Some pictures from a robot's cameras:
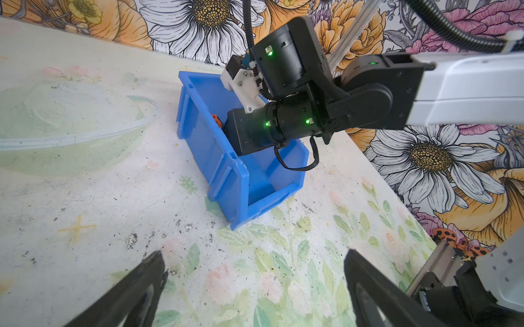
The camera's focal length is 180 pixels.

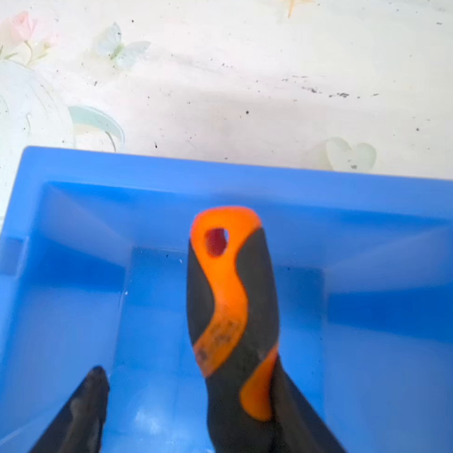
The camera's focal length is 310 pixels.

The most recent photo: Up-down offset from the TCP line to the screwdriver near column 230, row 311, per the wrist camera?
Target offset 31 millimetres up.
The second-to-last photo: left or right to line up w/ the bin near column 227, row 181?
Confirmed: left.
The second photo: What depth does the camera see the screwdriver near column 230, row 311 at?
Depth: 76 millimetres.
